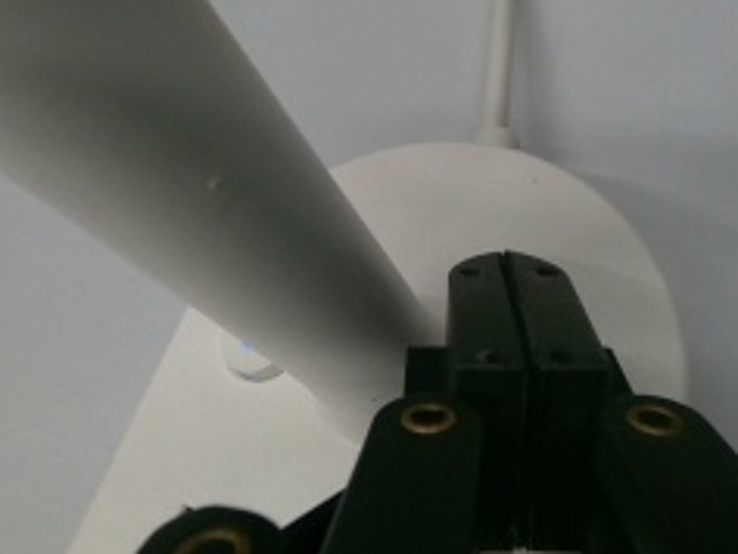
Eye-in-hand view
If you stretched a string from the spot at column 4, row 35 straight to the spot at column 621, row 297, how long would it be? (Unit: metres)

About 0.098 metres

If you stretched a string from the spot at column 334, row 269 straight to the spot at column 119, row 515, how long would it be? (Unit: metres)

About 0.080 metres

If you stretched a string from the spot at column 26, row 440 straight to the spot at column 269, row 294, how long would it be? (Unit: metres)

About 0.141 metres

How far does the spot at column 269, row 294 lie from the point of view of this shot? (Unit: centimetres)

About 7.7 centimetres

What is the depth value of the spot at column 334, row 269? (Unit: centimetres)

About 8.1 centimetres

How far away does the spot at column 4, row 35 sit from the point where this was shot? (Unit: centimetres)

About 4.6 centimetres

